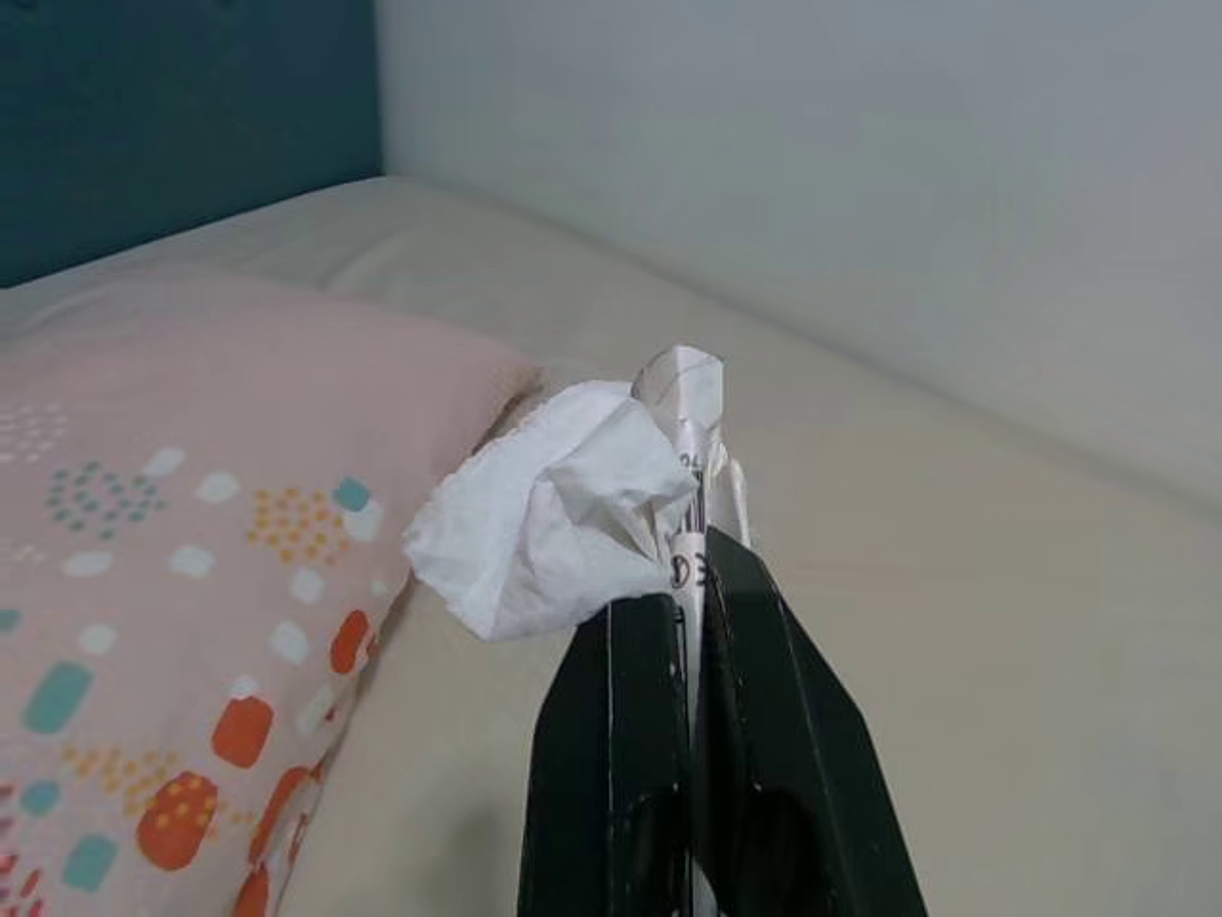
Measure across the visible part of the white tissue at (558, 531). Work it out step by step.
Actual size ~ 3.3 cm
Edge pixels: (451, 609), (673, 448)
Size in pixels = sqrt((673 - 451)**2 + (609 - 448)**2) = 274 px
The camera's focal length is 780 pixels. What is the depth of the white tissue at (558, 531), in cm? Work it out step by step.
Distance = focal length * actual size / size in pixels = 780 * 3.3 / 274 = 9.4 cm
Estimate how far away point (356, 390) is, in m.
0.53
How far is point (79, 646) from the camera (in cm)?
33.6
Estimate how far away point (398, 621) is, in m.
0.52
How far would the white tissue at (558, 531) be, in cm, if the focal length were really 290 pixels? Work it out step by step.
Distance = focal length * actual size / size in pixels = 290 * 3.3 / 274 = 3.5 cm
